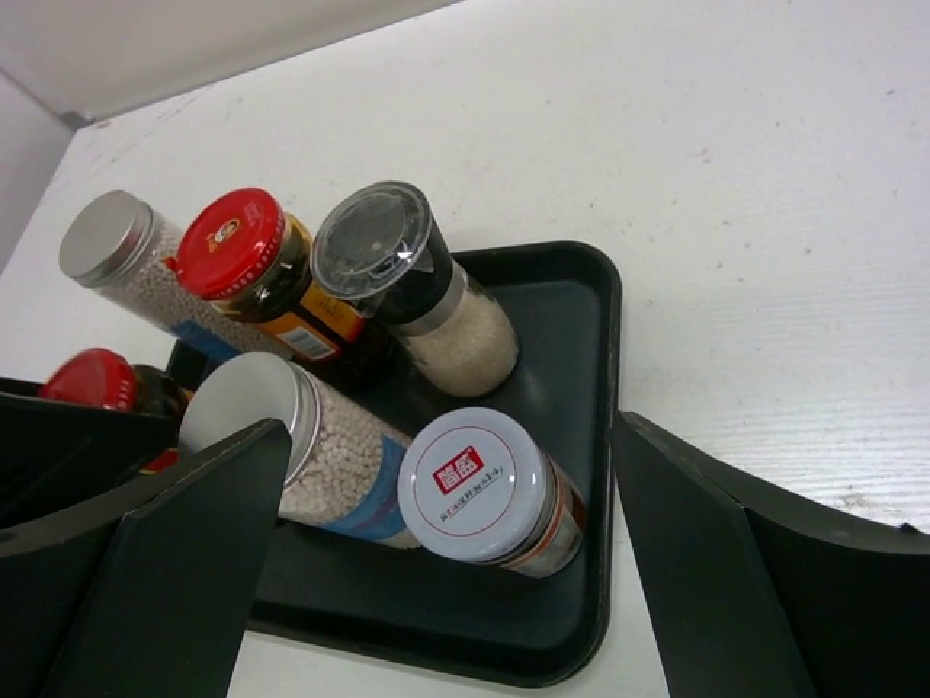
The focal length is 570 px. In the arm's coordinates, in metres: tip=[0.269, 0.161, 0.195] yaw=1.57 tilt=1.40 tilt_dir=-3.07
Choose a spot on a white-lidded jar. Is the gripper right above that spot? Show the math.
White-lidded jar: pixel (483, 495)
Spot straight below the gripper: (547, 509)
Error right in the picture ≈ -0.022 m
Error up in the picture ≈ 0.006 m
Picture right, in the arm's axes = (cos(yaw), sin(yaw)) = (cos(1.57), sin(1.57)) = (0.001, 1.000)
Picture up, in the arm's axes = (-sin(yaw), cos(yaw)) = (-1.000, 0.001)
Move = error right · picture right + error up · picture up = -0.022 · (0.001, 1.000) + 0.006 · (-1.000, 0.001) = (-0.006, -0.022) m
Goal = tip + move = (0.269, 0.161) + (-0.006, -0.022) = (0.263, 0.139) m
Length of the move = √((-0.006)² + (-0.022)²) = 0.023 m
Lined up (within 0.02 m)? 0.023 ≥ 0.02, so no
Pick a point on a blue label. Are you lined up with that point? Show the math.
Blue label: pixel (375, 519)
Spot straight below the gripper: (547, 509)
Error right in the picture ≈ -0.085 m
Error up in the picture ≈ 0.007 m
Picture right, in the arm's axes = (cos(yaw), sin(yaw)) = (cos(1.57), sin(1.57)) = (0.001, 1.000)
Picture up, in the arm's axes = (-sin(yaw), cos(yaw)) = (-1.000, 0.001)
Move = error right · picture right + error up · picture up = -0.085 · (0.001, 1.000) + 0.007 · (-1.000, 0.001) = (-0.007, -0.085) m
Goal = tip + move = (0.269, 0.161) + (-0.007, -0.085) = (0.262, 0.076) m
Length of the move = √((-0.007)² + (-0.085)²) = 0.085 m
Lined up (within 0.02 m)? 0.085 ≥ 0.02, so no
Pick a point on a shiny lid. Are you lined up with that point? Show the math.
Shiny lid: pixel (108, 236)
Spot straight below the gripper: (547, 509)
Error right in the picture ≈ -0.214 m
Error up in the picture ≈ 0.153 m
Picture right, in the arm's axes = (cos(yaw), sin(yaw)) = (cos(1.57), sin(1.57)) = (0.001, 1.000)
Picture up, in the arm's axes = (-sin(yaw), cos(yaw)) = (-1.000, 0.001)
Move = error right · picture right + error up · picture up = -0.214 · (0.001, 1.000) + 0.153 · (-1.000, 0.001) = (-0.153, -0.214) m
Goal = tip + move = (0.269, 0.161) + (-0.153, -0.214) = (0.116, -0.053) m
Length of the move = √((-0.153)² + (-0.214)²) = 0.263 m
Lined up (within 0.02 m)? 0.263 ≥ 0.02, so no
